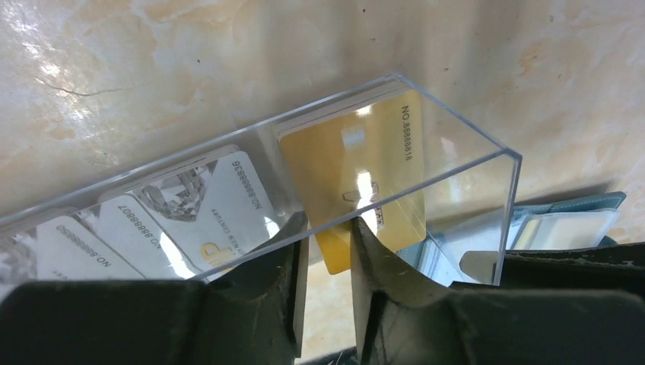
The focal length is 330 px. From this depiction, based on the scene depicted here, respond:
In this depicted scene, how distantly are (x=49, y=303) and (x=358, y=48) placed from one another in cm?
11.2

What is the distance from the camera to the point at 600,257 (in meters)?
0.105

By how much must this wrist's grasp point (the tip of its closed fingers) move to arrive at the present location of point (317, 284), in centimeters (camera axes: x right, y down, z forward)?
(-0.6, 4.1, 4.6)

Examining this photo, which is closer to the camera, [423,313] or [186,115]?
[423,313]

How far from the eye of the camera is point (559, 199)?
0.700 ft

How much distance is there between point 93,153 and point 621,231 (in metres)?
0.360

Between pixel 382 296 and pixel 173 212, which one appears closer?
pixel 382 296

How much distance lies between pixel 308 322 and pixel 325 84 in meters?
0.160

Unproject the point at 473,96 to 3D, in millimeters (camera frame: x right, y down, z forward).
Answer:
(65, -38, 145)

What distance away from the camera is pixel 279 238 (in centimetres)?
11.1

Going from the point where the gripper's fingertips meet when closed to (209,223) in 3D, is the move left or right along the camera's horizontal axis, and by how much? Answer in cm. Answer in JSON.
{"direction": "left", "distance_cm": 4.8}

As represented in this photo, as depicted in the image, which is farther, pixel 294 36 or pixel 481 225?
pixel 481 225

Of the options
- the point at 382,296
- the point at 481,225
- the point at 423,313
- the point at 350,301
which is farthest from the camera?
the point at 350,301

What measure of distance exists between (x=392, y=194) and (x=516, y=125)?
7.7 cm

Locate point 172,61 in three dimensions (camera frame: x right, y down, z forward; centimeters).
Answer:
(-5.0, -3.9, 10.4)

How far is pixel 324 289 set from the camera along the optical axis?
0.655ft

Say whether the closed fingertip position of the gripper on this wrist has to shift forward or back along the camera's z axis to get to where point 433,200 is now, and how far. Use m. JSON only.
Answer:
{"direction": "forward", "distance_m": 0.031}

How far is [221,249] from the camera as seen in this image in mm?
142

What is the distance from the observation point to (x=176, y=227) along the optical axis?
129 millimetres

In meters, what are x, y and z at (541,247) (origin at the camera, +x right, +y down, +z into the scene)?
(0.150, 0.046, 0.228)

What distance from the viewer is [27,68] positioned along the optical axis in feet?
0.311

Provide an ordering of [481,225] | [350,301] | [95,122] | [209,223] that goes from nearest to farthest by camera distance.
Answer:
[95,122]
[209,223]
[481,225]
[350,301]

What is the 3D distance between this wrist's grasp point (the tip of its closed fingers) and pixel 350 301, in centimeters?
9.0

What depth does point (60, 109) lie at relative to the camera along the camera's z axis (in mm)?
103

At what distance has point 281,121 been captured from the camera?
0.125 meters

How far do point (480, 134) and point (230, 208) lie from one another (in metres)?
0.121

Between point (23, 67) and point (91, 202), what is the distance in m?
0.048
